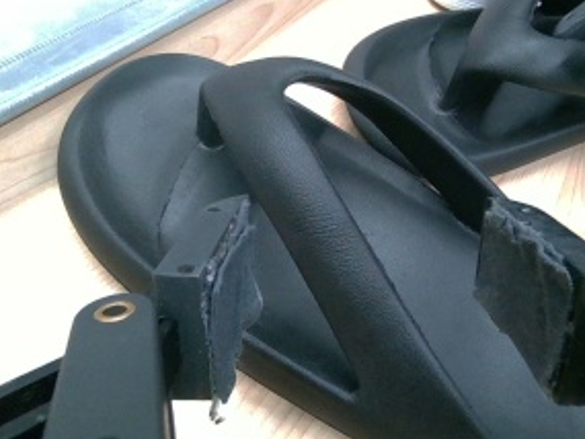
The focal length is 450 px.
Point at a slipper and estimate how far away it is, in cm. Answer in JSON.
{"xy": [374, 343], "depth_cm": 13.6}
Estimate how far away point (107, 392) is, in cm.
5.5
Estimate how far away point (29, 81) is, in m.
0.21
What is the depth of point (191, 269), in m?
0.07
